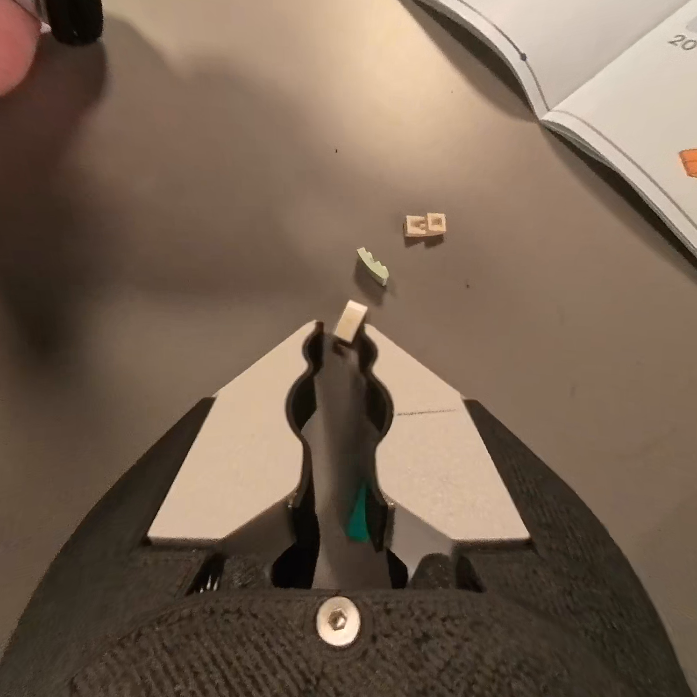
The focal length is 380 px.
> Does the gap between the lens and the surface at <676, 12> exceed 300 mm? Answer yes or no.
no
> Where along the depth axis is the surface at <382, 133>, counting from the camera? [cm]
17.3
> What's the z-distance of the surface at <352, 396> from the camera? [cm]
15.2
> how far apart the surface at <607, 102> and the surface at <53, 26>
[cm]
24.3
